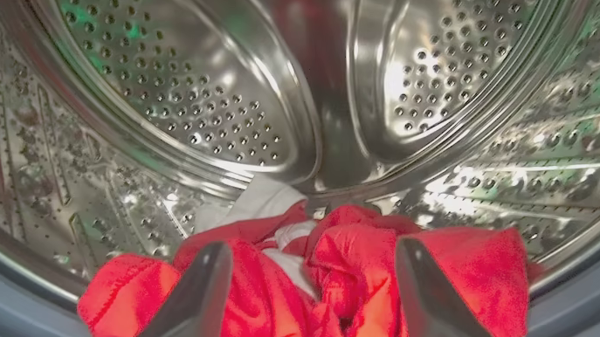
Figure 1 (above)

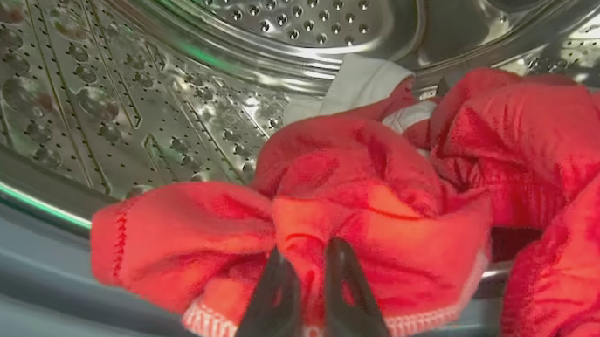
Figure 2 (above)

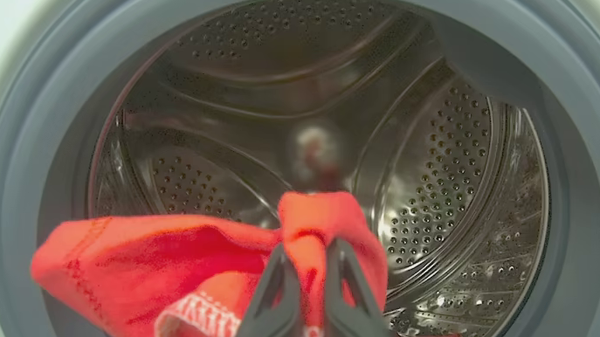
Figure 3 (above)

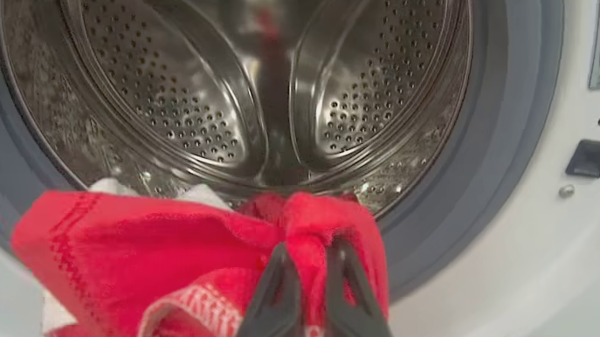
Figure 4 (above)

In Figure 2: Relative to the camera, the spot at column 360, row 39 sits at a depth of 401 mm.
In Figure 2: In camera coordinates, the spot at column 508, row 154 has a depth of 134 mm.
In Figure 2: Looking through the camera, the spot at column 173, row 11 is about 395 mm away.
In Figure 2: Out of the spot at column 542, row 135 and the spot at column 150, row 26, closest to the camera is the spot at column 542, row 135.
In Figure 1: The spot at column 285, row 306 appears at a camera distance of 157 mm.
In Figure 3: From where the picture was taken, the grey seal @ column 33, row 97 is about 186 mm away.
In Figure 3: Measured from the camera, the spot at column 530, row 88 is 196 mm away.
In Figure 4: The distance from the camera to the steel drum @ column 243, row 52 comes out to 569 mm.
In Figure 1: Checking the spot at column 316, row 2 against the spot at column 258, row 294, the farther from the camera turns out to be the spot at column 316, row 2.
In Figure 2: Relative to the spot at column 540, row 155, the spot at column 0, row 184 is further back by 23 mm.
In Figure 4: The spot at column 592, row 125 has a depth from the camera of 231 mm.
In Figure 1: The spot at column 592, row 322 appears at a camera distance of 133 mm.
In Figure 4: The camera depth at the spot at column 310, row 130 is 601 mm.
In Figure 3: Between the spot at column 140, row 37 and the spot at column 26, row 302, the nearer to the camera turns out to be the spot at column 140, row 37.
